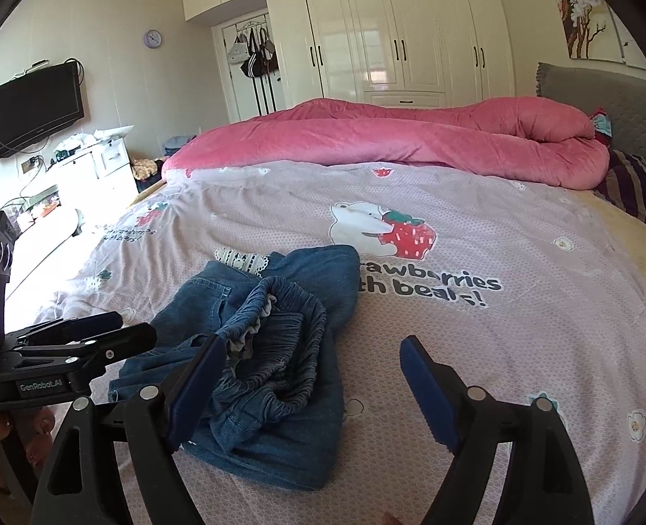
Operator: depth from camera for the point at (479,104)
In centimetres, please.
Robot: That's 74.1 centimetres.
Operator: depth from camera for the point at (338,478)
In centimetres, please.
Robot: That's 12.2 centimetres.
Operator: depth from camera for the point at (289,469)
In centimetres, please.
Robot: That's 11.6 centimetres.
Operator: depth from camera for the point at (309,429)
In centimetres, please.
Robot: That's 13.8 centimetres.
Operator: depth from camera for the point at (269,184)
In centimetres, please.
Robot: That's 54.8 centimetres.
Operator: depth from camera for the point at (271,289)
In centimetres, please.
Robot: That's 19.2 centimetres.
